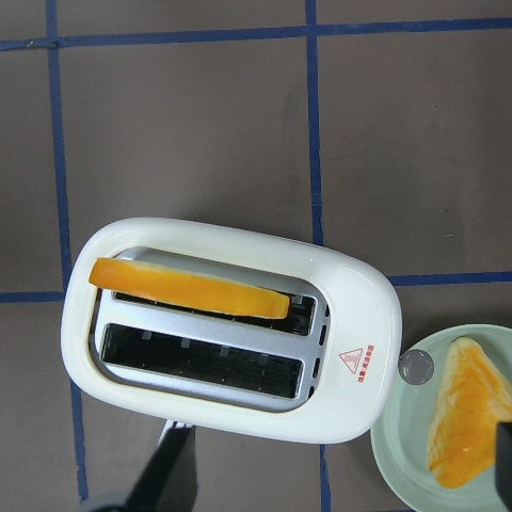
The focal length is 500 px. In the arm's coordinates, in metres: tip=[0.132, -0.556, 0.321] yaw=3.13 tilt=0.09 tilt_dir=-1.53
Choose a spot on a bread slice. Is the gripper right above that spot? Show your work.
Bread slice: pixel (477, 399)
Going straight down, the gripper lands at: (326, 341)
Error right in the picture ≈ 0.137 m
Error up in the picture ≈ -0.079 m
Picture right, in the arm's axes = (cos(yaw), sin(yaw)) = (cos(3.13), sin(3.13)) = (-1.000, 0.012)
Picture up, in the arm's axes = (-sin(yaw), cos(yaw)) = (-0.012, -1.000)
Move = error right · picture right + error up · picture up = 0.137 · (-1.000, 0.012) + (-0.079) · (-0.012, -1.000) = (-0.136, 0.081) m
Goal = tip + move = (0.132, -0.556) + (-0.136, 0.081) = (-0.004, -0.475) m
Distance to move = √((-0.136)² + 0.081²) = 0.158 m
Lined up (within 0.02 m)? 0.158 ≥ 0.02, so no
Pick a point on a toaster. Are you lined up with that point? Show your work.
Toaster: pixel (308, 376)
Going straight down, the gripper lands at: (326, 341)
Error right in the picture ≈ -0.012 m
Error up in the picture ≈ -0.024 m
Picture right, in the arm's axes = (cos(yaw), sin(yaw)) = (cos(3.13), sin(3.13)) = (-1.000, 0.012)
Picture up, in the arm's axes = (-sin(yaw), cos(yaw)) = (-0.012, -1.000)
Move = error right · picture right + error up · picture up = -0.012 · (-1.000, 0.012) + (-0.024) · (-0.012, -1.000) = (0.012, 0.024) m
Goal = tip + move = (0.132, -0.556) + (0.012, 0.024) = (0.144, -0.532) m
Distance to move = √(0.012² + 0.024²) = 0.027 m
Lined up (within 0.02 m)? 0.027 ≥ 0.02, so no
